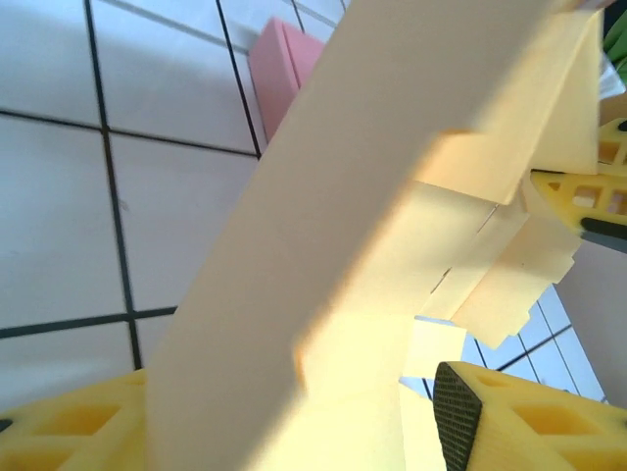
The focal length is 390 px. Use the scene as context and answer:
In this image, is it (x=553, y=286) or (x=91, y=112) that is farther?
(x=553, y=286)

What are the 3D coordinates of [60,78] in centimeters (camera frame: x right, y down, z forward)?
(-13.0, -8.2, 19.8)

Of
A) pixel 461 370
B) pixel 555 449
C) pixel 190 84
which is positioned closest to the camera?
pixel 555 449

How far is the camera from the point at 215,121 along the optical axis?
25.7 cm

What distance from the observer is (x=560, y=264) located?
0.22 m

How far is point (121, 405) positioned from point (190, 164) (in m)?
0.18

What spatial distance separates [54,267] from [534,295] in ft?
0.83

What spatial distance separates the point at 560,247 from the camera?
0.708 feet

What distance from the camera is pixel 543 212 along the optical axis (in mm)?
203

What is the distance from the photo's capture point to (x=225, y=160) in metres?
0.25

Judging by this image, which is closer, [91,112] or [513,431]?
[513,431]

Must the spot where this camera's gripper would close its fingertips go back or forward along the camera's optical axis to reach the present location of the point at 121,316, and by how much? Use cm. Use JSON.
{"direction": "forward", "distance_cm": 7.8}

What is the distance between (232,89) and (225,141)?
51mm

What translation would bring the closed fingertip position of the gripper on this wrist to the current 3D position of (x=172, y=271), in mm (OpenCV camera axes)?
(-72, -17, 102)

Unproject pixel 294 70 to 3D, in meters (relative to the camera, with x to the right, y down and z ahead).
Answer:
(-0.012, -0.117, 0.271)

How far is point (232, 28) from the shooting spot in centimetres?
31.0

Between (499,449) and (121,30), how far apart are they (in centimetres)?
28.0

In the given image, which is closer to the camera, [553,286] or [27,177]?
[27,177]

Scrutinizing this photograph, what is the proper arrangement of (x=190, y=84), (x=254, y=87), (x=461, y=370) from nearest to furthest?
(x=461, y=370)
(x=190, y=84)
(x=254, y=87)

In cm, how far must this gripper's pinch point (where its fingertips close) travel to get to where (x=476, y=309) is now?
18.5

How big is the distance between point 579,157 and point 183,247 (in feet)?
0.63

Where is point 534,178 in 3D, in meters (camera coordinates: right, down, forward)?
(0.110, -0.029, 0.190)

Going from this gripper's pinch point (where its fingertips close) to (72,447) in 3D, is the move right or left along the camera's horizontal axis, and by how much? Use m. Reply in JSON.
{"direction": "left", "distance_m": 0.038}

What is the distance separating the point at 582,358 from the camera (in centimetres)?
52.7

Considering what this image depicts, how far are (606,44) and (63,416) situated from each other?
0.44m

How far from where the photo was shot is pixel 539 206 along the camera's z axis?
202mm

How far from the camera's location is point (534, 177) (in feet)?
0.62
